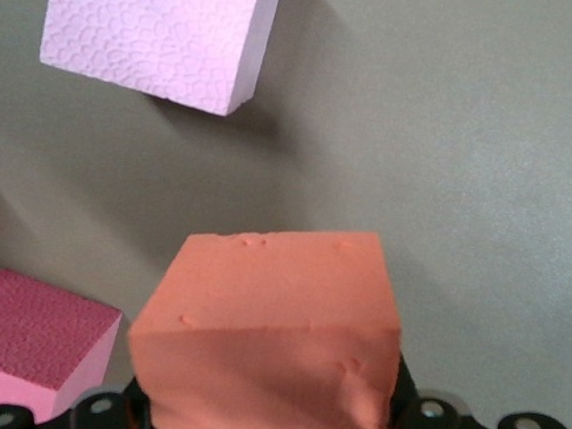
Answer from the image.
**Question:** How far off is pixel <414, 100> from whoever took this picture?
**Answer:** 0.209 meters

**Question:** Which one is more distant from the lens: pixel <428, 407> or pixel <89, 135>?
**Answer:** pixel <89, 135>

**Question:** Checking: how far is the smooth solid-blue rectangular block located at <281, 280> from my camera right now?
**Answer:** not in this picture

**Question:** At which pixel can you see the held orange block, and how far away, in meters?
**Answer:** <262, 349>, 0.112 meters

